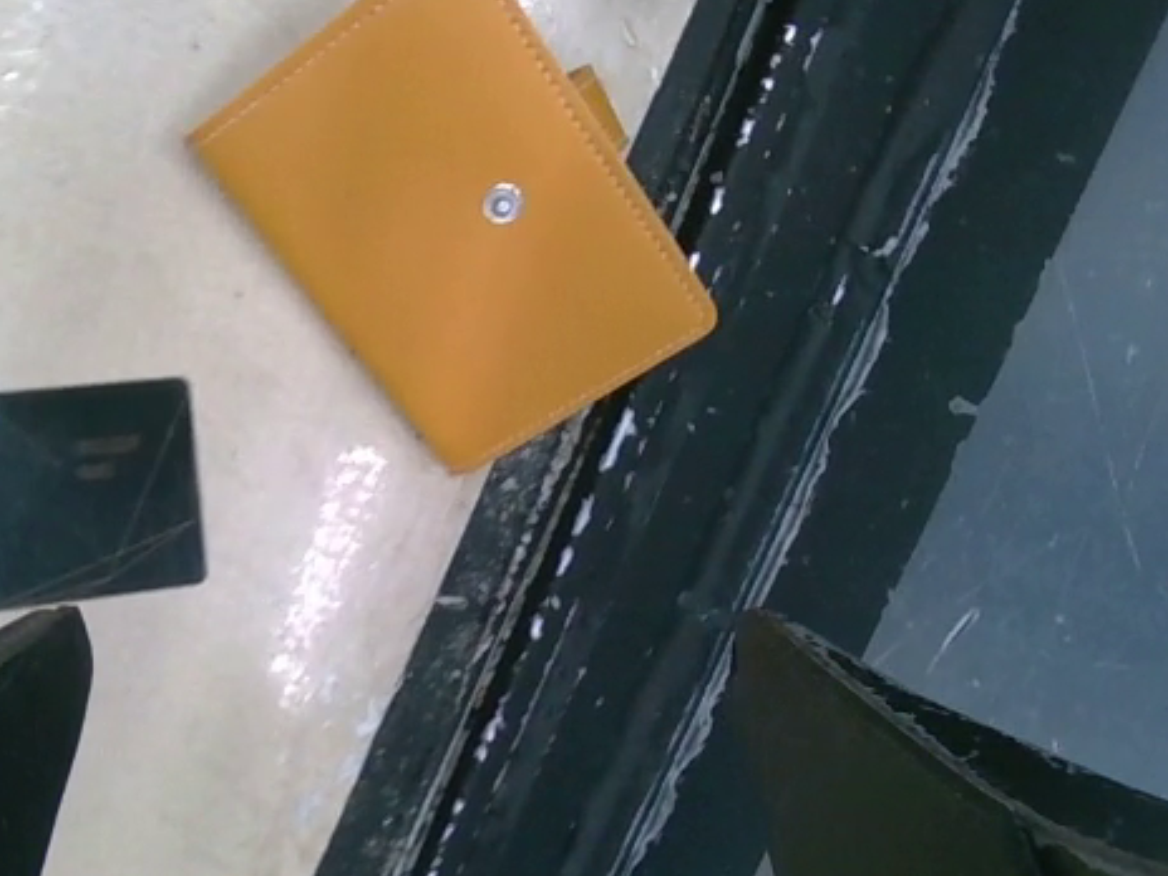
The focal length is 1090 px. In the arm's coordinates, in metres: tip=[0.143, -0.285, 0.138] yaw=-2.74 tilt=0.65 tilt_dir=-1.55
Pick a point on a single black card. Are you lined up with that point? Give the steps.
Single black card: pixel (3, 499)
Where the gripper would land if lowered vertically: (279, 422)
Gap right in the image ≈ -0.066 m
Gap up in the image ≈ -0.015 m
Image right, in the arm's axes = (cos(yaw), sin(yaw)) = (cos(-2.74), sin(-2.74)) = (-0.920, -0.391)
Image up, in the arm's axes = (-sin(yaw), cos(yaw)) = (0.391, -0.920)
Move = gap right × image right + gap up × image up = -0.066 × (-0.920, -0.391) + (-0.015) × (0.391, -0.920) = (0.055, 0.040) m
Goal = tip + move = (0.143, -0.285) + (0.055, 0.040) = (0.198, -0.245) m
Length of the move = √(0.055² + 0.040²) = 0.068 m
Lined up (within 0.02 m)? 0.068 ≥ 0.02, so no
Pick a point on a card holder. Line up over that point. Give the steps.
Card holder: pixel (461, 202)
Where the gripper would land if lowered vertically: (279, 422)
Gap right in the image ≈ 0.036 m
Gap up in the image ≈ 0.054 m
Image right, in the arm's axes = (cos(yaw), sin(yaw)) = (cos(-2.74), sin(-2.74)) = (-0.920, -0.391)
Image up, in the arm's axes = (-sin(yaw), cos(yaw)) = (0.391, -0.920)
Move = gap right × image right + gap up × image up = 0.036 × (-0.920, -0.391) + 0.054 × (0.391, -0.920) = (-0.012, -0.064) m
Goal = tip + move = (0.143, -0.285) + (-0.012, -0.064) = (0.131, -0.349) m
Length of the move = √((-0.012)² + (-0.064)²) = 0.065 m
Already lined up (within 0.02 m)? 0.065 ≥ 0.02, so no
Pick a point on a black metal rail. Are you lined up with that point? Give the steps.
Black metal rail: pixel (786, 338)
Where the gripper would land if lowered vertically: (279, 422)
Gap right in the image ≈ 0.141 m
Gap up in the image ≈ 0.017 m
Image right, in the arm's axes = (cos(yaw), sin(yaw)) = (cos(-2.74), sin(-2.74)) = (-0.920, -0.391)
Image up, in the arm's axes = (-sin(yaw), cos(yaw)) = (0.391, -0.920)
Move = gap right × image right + gap up × image up = 0.141 × (-0.920, -0.391) + 0.017 × (0.391, -0.920) = (-0.123, -0.071) m
Goal = tip + move = (0.143, -0.285) + (-0.123, -0.071) = (0.020, -0.356) m
Length of the move = √((-0.123)² + (-0.071)²) = 0.142 m
Lined up (within 0.02 m)? 0.142 ≥ 0.02, so no
